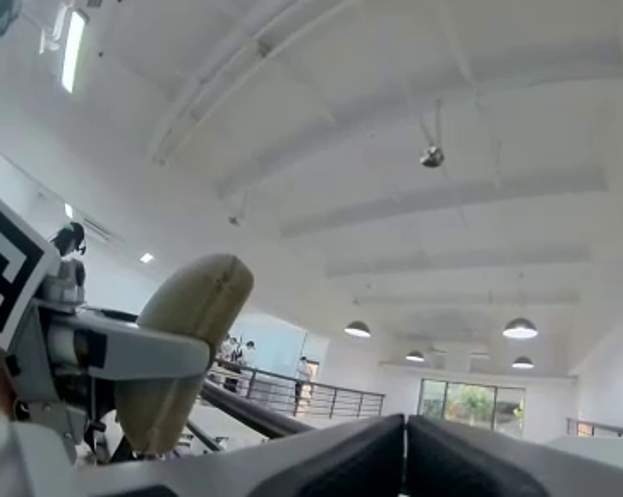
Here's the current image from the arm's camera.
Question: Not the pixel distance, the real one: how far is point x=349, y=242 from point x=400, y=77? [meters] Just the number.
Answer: 3.26

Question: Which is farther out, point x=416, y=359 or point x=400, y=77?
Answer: point x=416, y=359

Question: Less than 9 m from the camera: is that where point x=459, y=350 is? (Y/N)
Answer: Y

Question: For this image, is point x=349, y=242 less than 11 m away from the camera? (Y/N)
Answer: Y

